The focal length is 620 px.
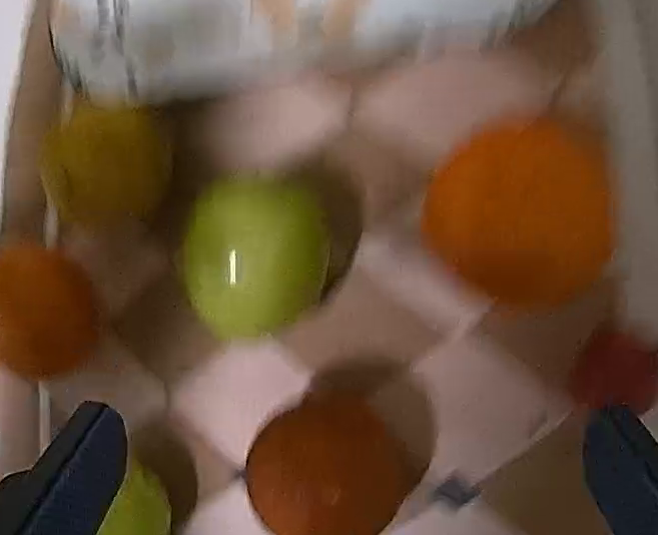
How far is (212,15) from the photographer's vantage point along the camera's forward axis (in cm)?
27.3

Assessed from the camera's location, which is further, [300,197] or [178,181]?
[178,181]

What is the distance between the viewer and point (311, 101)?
0.256 m

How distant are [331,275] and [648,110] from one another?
139mm

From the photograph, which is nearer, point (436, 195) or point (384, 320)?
point (436, 195)

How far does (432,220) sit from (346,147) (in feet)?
0.224

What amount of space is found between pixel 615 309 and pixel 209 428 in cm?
17.0

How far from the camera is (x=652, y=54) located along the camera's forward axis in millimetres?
206

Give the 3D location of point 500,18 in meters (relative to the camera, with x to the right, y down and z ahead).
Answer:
(0.063, -0.092, 0.209)

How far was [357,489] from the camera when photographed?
0.631ft

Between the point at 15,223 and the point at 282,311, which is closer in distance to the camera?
the point at 282,311

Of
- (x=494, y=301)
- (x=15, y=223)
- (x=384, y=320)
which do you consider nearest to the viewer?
(x=494, y=301)

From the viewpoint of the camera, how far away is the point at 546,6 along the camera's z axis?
0.200 metres

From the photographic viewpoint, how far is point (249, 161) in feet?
0.865

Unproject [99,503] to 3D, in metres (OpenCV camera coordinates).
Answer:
(-0.040, 0.041, 0.097)

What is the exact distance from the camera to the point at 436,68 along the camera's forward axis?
0.237 meters

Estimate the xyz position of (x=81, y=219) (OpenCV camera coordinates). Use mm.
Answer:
(-103, -19, 242)

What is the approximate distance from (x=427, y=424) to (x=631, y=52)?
16.3 cm

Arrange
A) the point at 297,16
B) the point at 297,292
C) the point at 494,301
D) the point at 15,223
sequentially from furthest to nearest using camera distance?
1. the point at 15,223
2. the point at 297,16
3. the point at 297,292
4. the point at 494,301

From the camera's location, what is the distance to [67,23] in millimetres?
282

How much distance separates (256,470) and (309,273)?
0.229 feet

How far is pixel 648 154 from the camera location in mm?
204

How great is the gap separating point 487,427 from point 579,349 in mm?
44
